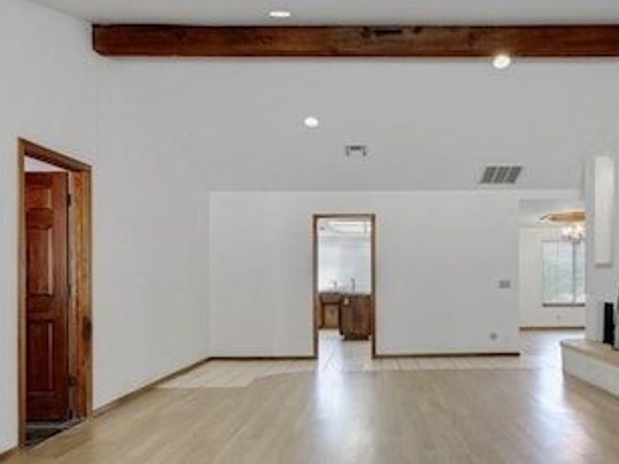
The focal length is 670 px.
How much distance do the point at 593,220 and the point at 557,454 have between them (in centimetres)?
443

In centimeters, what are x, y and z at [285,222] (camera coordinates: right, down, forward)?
(-32, -11, 977)

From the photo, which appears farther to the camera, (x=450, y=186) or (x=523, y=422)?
(x=450, y=186)

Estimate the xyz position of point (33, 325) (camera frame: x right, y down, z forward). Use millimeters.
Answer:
(-2164, 758, 5515)

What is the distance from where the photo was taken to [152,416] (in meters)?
5.51

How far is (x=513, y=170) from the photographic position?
28.8ft

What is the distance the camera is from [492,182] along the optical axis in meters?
9.18

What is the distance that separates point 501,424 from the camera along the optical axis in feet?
15.9

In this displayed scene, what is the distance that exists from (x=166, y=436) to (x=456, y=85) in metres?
4.49

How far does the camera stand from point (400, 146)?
827cm

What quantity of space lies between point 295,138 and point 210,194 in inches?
81.9

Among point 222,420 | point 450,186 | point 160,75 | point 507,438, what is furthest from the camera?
point 450,186

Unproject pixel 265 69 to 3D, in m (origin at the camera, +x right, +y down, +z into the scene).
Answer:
(-0.41, -1.56, 6.86)

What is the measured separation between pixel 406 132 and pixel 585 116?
200cm

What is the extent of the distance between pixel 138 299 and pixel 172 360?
1390 millimetres

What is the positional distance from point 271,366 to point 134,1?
5.20 metres

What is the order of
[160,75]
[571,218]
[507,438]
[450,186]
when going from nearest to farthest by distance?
[507,438]
[160,75]
[450,186]
[571,218]

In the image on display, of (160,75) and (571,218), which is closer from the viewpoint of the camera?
(160,75)

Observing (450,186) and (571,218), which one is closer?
(450,186)

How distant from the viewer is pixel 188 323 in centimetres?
849

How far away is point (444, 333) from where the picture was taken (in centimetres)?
951

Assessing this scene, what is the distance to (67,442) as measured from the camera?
184 inches

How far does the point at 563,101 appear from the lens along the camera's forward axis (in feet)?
23.5
